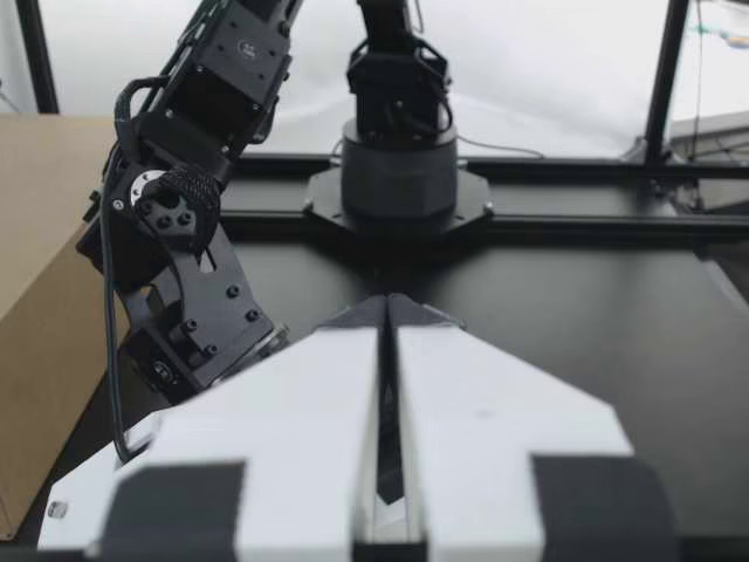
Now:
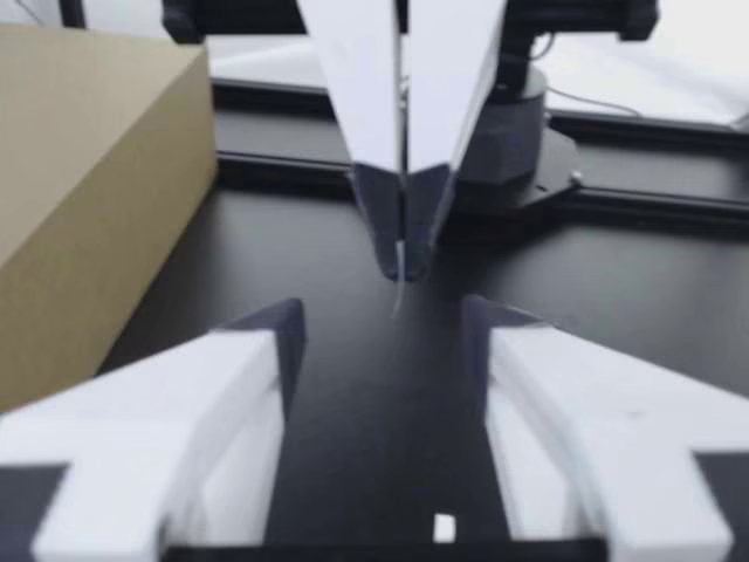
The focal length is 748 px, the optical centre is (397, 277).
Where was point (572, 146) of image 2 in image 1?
[485, 184]
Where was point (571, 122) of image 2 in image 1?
[485, 165]
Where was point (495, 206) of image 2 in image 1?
[423, 236]
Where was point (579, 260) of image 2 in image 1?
[498, 273]
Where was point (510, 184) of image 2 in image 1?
[435, 216]
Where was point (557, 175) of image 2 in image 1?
[473, 206]
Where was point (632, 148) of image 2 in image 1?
[538, 182]
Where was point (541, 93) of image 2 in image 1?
[452, 140]
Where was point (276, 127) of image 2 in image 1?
[229, 191]
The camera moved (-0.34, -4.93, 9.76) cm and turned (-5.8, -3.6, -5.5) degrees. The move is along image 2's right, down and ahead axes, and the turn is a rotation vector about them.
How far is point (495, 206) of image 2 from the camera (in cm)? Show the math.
In image 1: (423, 236)
Lens distortion: small
Without the rotation = (423, 236) rotated by (5.8, 3.6, 5.5) degrees = (478, 164)
Parallax in y = 164 − 206 = -42 px
Pixels from centre = 164 − 277 = -113 px
Depth = (focal length × move down − pixels from centre × move ahead) ÷ parallax = (748 × (-4.93) − (-113) × 9.76) ÷ (-42) = (-3687.64 − (-1102.88)) ÷ (-42) = -2584.76 ÷ (-42) = 61.5 cm
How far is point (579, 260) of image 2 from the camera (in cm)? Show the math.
In image 1: (498, 273)
Lens distortion: small
Without the rotation = (498, 273) rotated by (5.8, 3.6, 5.5) degrees = (551, 209)
Parallax in y = 209 − 260 = -51 px
Pixels from centre = 209 − 277 = -68 px
Depth = (focal length × move down − pixels from centre × move ahead) ÷ parallax = (748 × (-4.93) − (-68) × 9.76) ÷ (-51) = (-3687.64 − (-663.68)) ÷ (-51) = -3023.96 ÷ (-51) = 59.3 cm
